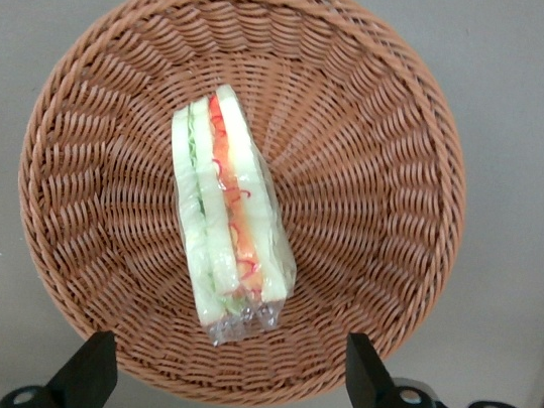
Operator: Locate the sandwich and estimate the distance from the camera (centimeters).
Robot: (230,229), 20.5 cm
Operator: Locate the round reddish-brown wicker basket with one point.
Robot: (392,118)
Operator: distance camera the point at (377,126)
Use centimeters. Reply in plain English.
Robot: The camera sees the point at (377,126) at a depth of 28.2 cm.
